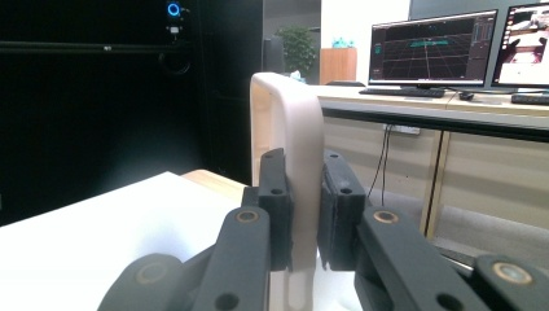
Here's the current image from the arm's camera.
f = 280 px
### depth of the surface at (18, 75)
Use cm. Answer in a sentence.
The depth of the surface at (18, 75) is 108.6 centimeters.

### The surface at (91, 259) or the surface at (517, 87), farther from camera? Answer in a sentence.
Given the surface at (91, 259) and the surface at (517, 87), the farther one from the lens is the surface at (517, 87).

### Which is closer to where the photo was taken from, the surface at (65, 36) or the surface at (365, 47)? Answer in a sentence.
Comparing how far the surface at (65, 36) and the surface at (365, 47) are from the camera, the nearer is the surface at (65, 36).

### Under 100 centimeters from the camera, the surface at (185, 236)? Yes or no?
yes

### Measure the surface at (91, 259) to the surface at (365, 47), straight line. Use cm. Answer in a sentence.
As the crow flies, the surface at (91, 259) to the surface at (365, 47) is 459.2 centimeters.

